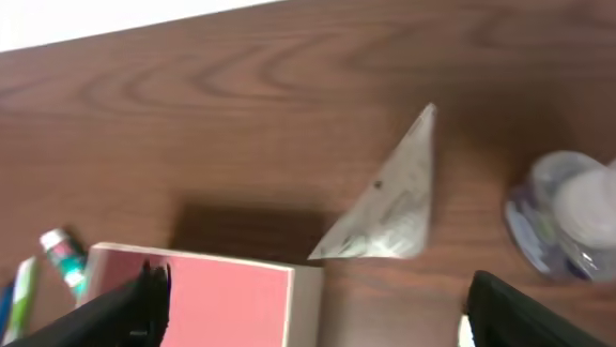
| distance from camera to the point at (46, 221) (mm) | 461 |
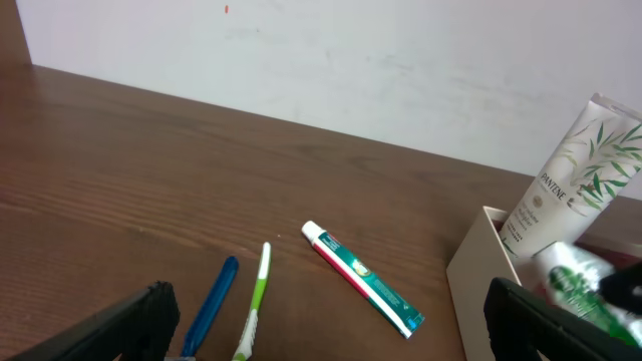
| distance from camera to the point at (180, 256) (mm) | 302 |
